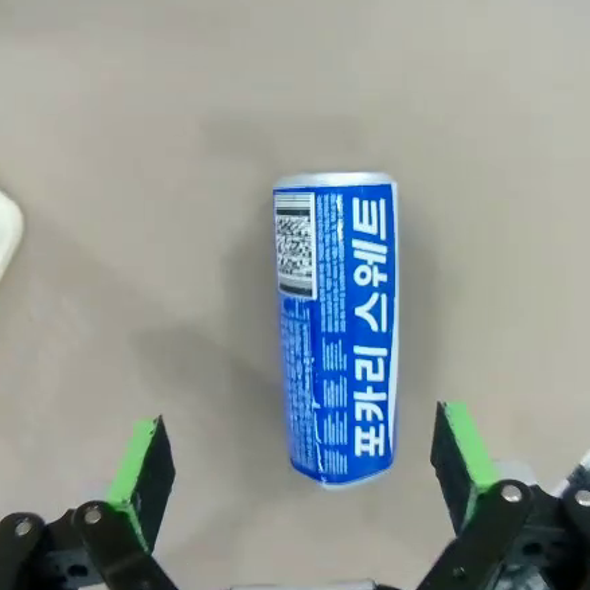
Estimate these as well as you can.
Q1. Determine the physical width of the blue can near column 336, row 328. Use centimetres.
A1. Roughly 4.9cm.

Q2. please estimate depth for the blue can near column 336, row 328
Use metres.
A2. Roughly 0.185m.

